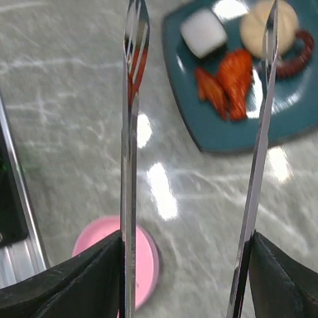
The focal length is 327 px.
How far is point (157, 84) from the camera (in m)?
0.40
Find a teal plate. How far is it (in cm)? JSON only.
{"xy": [316, 100], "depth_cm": 34.2}
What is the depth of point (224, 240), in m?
0.38
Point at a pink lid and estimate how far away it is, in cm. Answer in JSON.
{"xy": [141, 269], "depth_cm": 38.0}
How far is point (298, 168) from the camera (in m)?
0.36
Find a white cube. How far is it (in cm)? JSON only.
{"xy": [203, 33], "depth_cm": 34.3}
